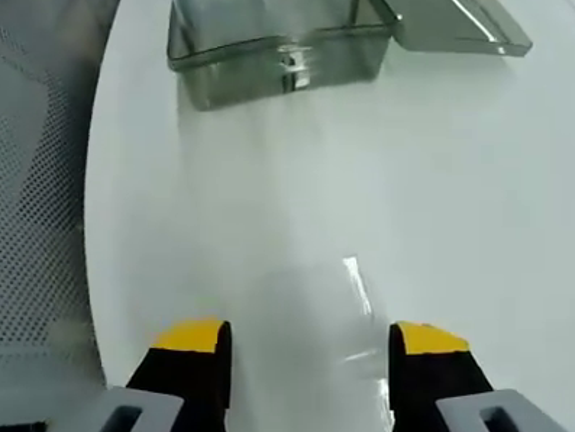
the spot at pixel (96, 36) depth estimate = 21 cm
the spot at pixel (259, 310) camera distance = 14 cm
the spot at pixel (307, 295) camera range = 14 cm
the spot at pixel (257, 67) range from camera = 14 cm
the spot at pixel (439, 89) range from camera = 16 cm
